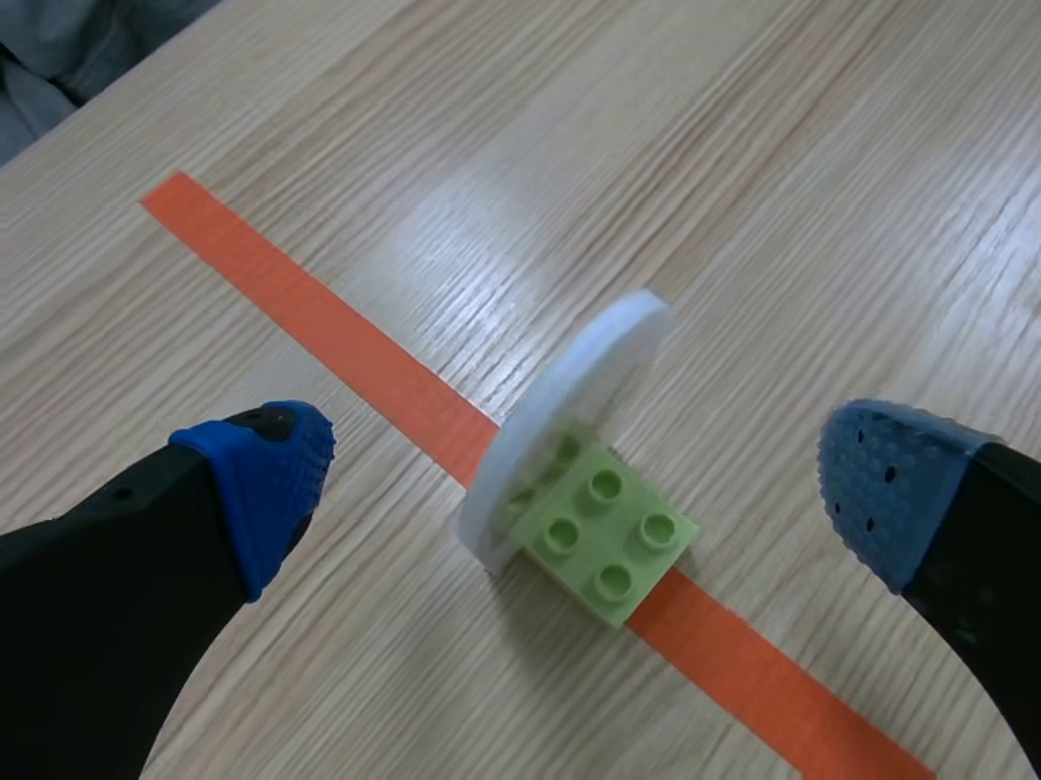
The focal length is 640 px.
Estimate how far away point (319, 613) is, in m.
0.180
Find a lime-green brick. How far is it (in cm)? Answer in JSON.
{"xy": [594, 527], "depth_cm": 16.2}
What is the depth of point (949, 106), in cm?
22.4
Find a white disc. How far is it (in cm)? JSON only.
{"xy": [583, 372], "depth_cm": 12.1}
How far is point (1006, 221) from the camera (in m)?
0.205
